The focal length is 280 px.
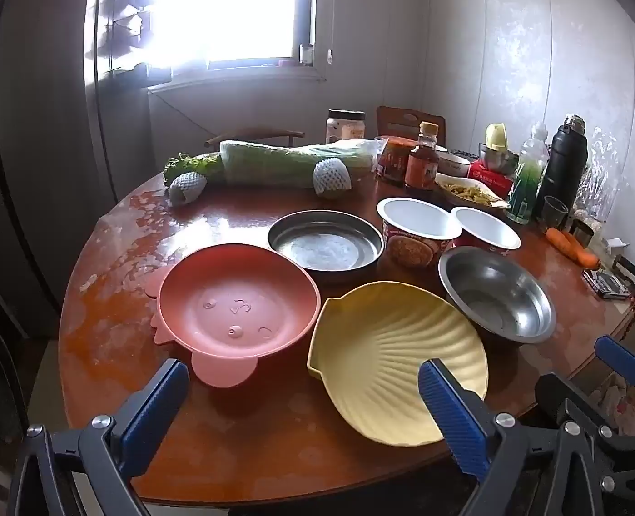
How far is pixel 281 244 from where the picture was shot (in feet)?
1.131

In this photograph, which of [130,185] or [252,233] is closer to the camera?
[252,233]

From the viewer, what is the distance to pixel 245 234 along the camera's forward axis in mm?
364

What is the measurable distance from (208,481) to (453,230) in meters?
0.352

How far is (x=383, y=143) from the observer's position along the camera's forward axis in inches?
20.55

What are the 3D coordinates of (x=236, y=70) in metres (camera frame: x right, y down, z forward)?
(-0.391, -0.956, 1.132)

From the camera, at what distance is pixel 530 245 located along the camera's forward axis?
0.419m

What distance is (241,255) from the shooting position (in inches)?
11.28

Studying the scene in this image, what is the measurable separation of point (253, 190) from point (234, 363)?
38.0 centimetres

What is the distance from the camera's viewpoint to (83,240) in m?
0.745

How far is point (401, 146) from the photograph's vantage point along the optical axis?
526mm

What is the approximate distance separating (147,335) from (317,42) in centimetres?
152.5

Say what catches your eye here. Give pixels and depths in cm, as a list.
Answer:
- pink bowl (236, 309): 24.8 cm
- yellow shell plate (399, 363): 20.6 cm
- round wooden table (263, 454): 14.6 cm

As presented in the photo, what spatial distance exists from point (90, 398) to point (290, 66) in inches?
60.51

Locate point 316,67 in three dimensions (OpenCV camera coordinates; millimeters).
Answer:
(6, -1008, 1225)

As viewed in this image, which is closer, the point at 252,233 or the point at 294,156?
the point at 252,233

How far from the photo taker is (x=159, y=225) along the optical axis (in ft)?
1.248

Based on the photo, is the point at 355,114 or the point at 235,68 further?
the point at 235,68
